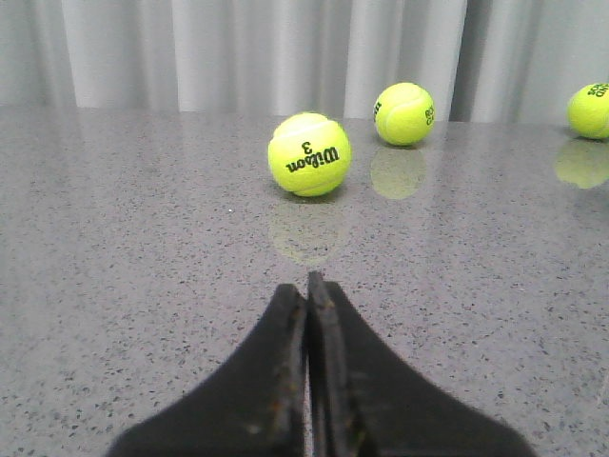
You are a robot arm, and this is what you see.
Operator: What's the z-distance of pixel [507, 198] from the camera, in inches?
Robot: 15.8
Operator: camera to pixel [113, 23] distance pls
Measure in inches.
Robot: 25.0
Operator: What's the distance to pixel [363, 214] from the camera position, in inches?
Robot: 14.4
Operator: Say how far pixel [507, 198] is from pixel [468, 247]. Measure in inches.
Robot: 4.2
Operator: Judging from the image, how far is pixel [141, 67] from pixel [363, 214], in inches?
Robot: 18.1
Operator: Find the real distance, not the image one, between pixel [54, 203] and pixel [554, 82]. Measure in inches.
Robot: 24.3
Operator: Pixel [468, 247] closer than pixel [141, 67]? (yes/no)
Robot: yes
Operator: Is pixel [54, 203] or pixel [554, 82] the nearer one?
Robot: pixel [54, 203]
